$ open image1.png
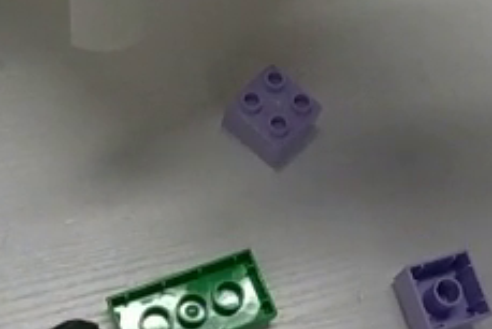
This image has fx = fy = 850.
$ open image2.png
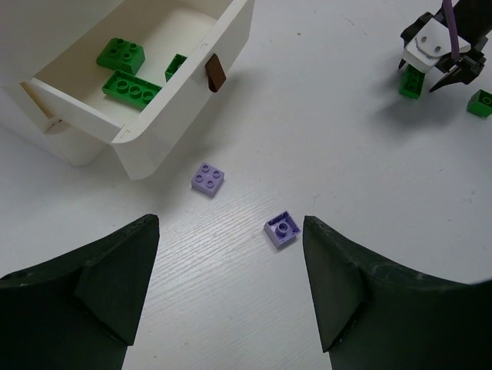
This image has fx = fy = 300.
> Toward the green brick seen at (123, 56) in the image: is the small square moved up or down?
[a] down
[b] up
[b]
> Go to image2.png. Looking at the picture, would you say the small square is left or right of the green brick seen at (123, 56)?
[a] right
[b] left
[a]
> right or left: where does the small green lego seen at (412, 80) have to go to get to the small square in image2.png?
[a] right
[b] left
[b]
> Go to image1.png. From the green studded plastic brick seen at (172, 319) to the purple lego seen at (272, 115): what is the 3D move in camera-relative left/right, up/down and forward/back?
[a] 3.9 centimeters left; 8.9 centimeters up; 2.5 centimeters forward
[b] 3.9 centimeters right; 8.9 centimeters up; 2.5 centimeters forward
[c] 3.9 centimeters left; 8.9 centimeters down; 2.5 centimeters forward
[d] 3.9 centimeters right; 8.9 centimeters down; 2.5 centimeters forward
[b]
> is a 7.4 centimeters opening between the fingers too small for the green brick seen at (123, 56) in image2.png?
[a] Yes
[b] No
[b]
